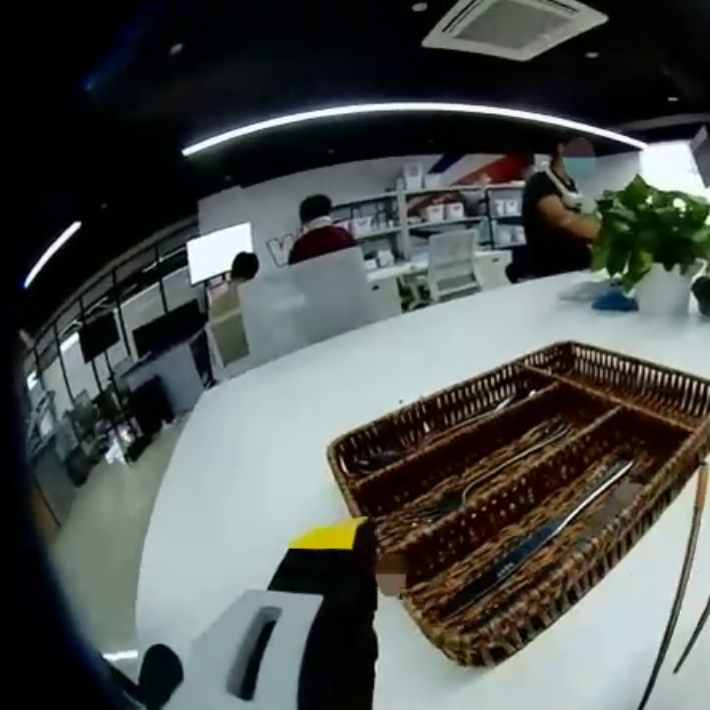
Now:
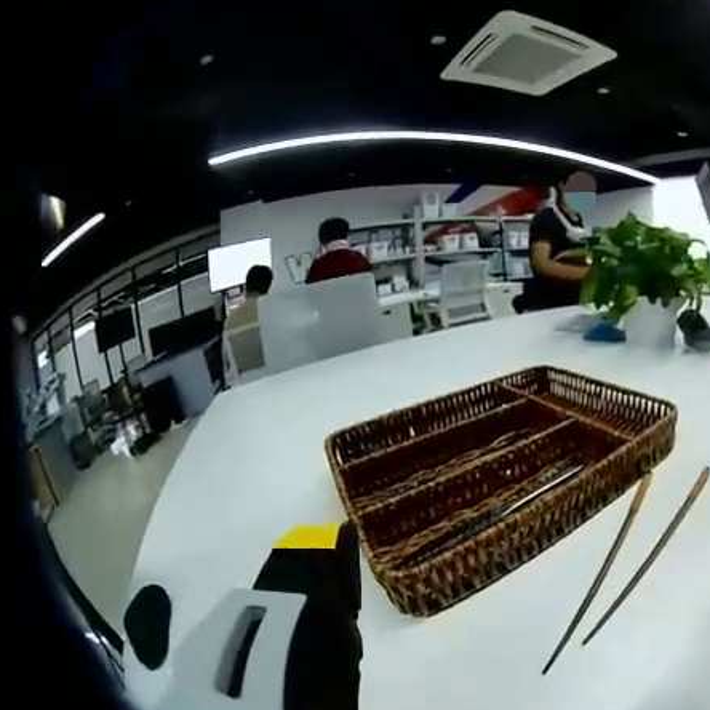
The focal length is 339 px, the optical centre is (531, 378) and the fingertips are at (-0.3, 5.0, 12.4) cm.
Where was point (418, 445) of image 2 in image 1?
[441, 449]
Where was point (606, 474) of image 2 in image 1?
[674, 472]
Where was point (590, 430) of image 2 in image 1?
[643, 420]
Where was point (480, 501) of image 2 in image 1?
[526, 513]
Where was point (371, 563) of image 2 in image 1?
[409, 607]
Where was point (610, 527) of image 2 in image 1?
[678, 530]
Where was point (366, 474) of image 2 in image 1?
[383, 489]
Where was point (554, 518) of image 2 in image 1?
[627, 533]
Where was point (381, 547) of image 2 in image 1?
[416, 584]
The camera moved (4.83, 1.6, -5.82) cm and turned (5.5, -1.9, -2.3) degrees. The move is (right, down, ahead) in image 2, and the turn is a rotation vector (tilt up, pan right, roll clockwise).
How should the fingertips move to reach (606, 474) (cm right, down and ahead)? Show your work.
Same point in image 1: (674, 472)
Lens distortion: too large to triangulate
Estimated depth ≈ 28.5 cm
Right of the camera ≈ 6.6 cm
Down from the camera ≈ 8.4 cm
From the fingertips = (right, down, depth) - fingertips = (6.6, 8.4, 28.5) - (-0.3, 5.0, 12.4) = (6.9, 3.4, 16.1) cm
Would the fingertips close on that exact spot? no
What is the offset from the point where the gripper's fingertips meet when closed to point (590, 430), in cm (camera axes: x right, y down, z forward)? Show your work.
Same point in image 1: (643, 420)
Lens distortion: small
With the camera's turn undone = (643, 420) rotated by (-5.5, 1.9, 2.3) degrees = (655, 459)
Shift in x = 655 - 590 = 65 px
Pixels from centre = 655 - 531 = 124 px
Depth = (focal length × move right - pixels from centre × move ahead) / shift = (339 × 4.83 - 124 × (-5.82)) / 65 = (1637.37 - (-721.68)) / 65 = 2359.05 / 65 = 36.3 cm
Right of the camera ≈ 6.5 cm
Down from the camera ≈ 5.7 cm
From the fingertips = (right, down, depth) - fingertips = (6.5, 5.7, 36.3) - (-0.3, 5.0, 12.4) = (6.8, 0.7, 23.9) cm
Would the fingertips close on that exact spot? no
